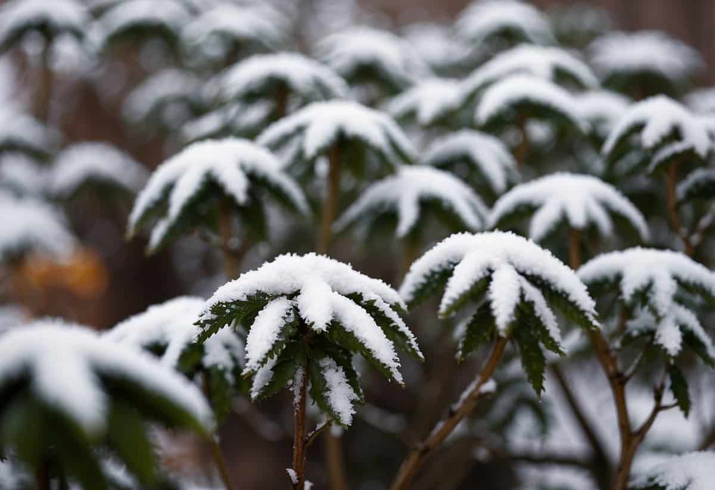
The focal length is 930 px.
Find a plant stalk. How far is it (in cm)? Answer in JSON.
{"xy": [330, 200], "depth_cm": 112.9}
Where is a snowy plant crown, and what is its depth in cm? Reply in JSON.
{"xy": [313, 328], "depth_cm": 70.2}
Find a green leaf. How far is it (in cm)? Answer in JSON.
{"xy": [530, 356], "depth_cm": 79.4}
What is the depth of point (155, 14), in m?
1.46
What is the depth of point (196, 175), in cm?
96.7
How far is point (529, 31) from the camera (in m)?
1.45
